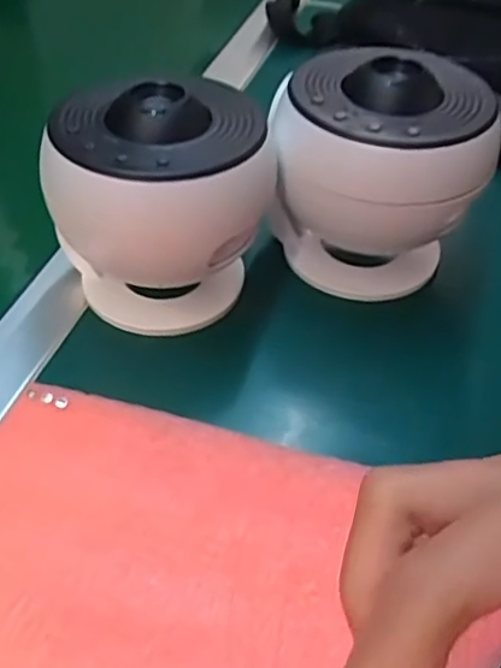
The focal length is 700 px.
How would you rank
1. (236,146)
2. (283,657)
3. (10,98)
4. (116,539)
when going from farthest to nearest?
1. (10,98)
2. (236,146)
3. (116,539)
4. (283,657)

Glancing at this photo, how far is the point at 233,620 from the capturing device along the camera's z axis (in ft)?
0.87

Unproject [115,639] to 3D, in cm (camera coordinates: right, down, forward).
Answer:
(-5.1, 11.4, 25.8)

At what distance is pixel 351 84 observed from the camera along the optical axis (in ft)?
1.16

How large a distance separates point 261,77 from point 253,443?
420mm

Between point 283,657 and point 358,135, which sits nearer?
point 283,657

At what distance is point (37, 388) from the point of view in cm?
33.8

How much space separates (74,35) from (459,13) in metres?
1.00

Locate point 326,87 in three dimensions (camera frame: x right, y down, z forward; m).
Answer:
(0.038, -0.124, 0.353)

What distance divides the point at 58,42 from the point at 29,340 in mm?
1120

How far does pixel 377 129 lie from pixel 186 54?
115.5 cm

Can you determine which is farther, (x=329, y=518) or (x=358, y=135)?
(x=358, y=135)

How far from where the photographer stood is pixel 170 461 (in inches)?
12.29

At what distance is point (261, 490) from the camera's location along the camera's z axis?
0.997ft

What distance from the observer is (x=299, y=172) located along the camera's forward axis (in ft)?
1.18

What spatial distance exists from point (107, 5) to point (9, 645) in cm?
129.0

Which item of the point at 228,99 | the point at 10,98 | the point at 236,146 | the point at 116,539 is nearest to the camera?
the point at 116,539

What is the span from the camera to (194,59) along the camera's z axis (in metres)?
1.36

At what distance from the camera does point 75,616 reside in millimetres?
263

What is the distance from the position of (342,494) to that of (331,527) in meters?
0.02

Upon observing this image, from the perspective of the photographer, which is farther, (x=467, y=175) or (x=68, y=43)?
(x=68, y=43)

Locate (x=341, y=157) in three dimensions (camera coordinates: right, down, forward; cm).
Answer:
(4.2, -8.3, 33.2)

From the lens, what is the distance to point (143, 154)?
1.033 ft
